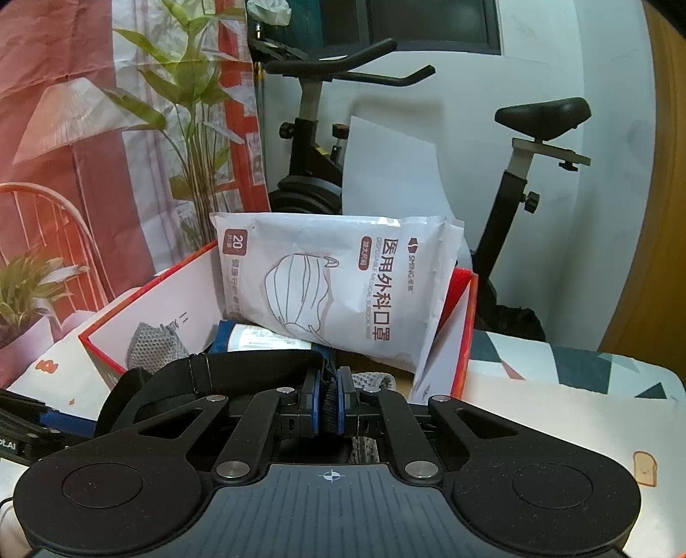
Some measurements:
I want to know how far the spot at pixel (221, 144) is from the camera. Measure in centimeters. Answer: 66.9 centimeters
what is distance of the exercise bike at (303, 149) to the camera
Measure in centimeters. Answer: 84.7 centimeters
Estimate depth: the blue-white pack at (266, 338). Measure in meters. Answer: 0.338 meters
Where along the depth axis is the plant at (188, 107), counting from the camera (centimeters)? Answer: 55.5 centimeters
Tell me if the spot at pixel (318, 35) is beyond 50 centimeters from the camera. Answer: yes
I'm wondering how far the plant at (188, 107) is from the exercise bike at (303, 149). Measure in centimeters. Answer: 37.3 centimeters
